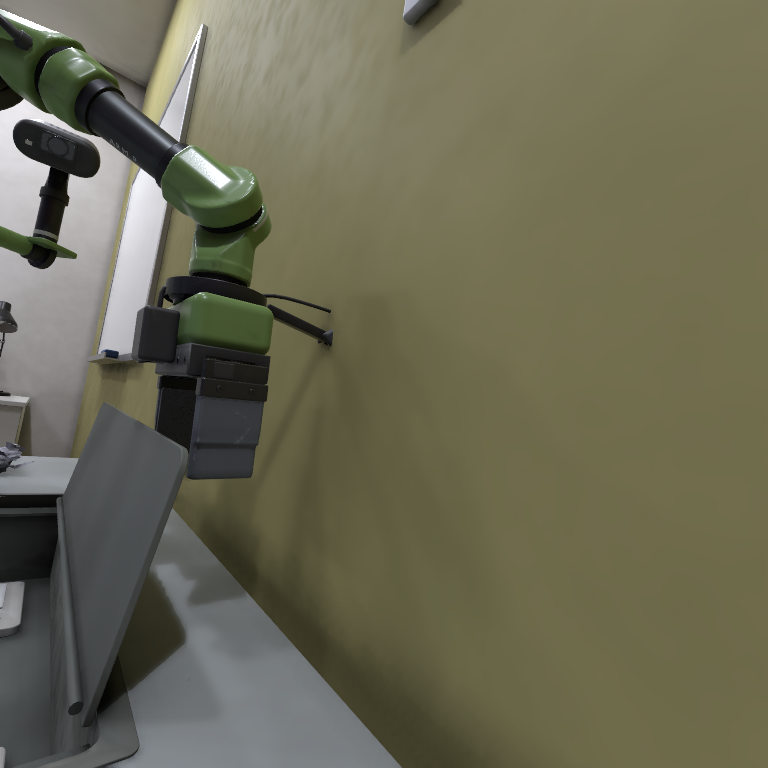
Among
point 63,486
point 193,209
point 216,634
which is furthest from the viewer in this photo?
point 63,486

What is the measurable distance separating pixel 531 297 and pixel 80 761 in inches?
10.54

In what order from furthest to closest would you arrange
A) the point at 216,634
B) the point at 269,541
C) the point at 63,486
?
1. the point at 63,486
2. the point at 269,541
3. the point at 216,634

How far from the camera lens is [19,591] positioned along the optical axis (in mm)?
433

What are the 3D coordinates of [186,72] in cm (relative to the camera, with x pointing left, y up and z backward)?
(57.0, 89.9, -119.5)

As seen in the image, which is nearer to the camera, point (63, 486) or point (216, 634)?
point (216, 634)

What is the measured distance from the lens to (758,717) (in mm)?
120

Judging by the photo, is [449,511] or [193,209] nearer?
[449,511]

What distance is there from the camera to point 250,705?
0.202 meters

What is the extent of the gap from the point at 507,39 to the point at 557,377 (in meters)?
0.208

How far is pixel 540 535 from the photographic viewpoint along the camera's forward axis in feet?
0.585

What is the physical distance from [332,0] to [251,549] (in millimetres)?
591

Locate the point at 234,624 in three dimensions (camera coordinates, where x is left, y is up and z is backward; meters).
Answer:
(0.098, -0.158, -0.271)

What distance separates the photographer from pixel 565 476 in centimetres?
17.4

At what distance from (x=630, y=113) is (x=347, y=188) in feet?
0.776

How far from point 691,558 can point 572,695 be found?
7.1 centimetres

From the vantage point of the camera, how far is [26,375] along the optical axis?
224.6 centimetres

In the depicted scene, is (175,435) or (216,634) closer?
(216,634)

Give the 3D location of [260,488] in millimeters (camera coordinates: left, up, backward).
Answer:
(118, -100, -397)

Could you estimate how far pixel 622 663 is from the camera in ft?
0.484

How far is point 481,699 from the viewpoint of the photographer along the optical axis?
18.7 centimetres

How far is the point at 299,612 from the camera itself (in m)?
0.310

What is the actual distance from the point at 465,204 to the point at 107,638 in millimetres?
290
